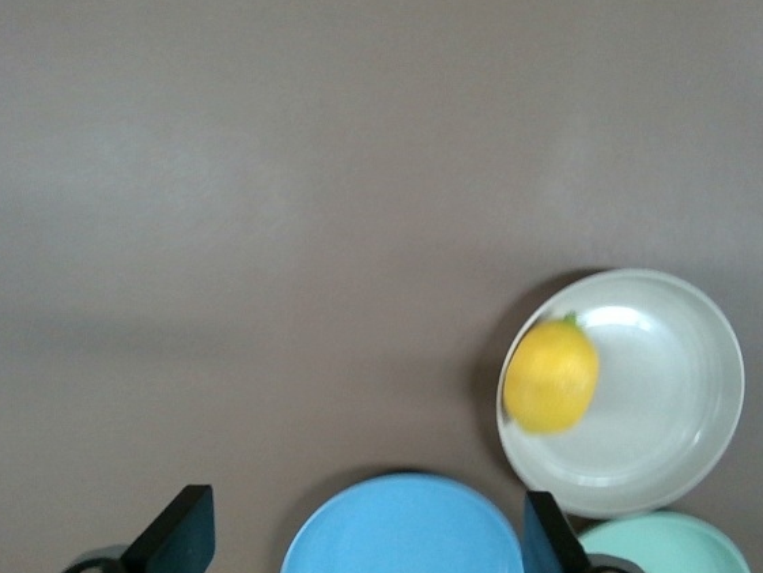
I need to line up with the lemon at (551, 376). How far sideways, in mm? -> Best guess: 113 mm right.
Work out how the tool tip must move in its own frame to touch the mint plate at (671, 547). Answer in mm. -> Move 244 mm right, 165 mm down and 279 mm forward.
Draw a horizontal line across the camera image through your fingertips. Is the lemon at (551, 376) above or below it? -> In the camera image, the lemon at (551, 376) is above the fingertips.
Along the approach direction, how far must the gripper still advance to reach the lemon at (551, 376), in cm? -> Around 20.3 cm to go.
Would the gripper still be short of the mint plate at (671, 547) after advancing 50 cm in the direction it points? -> no
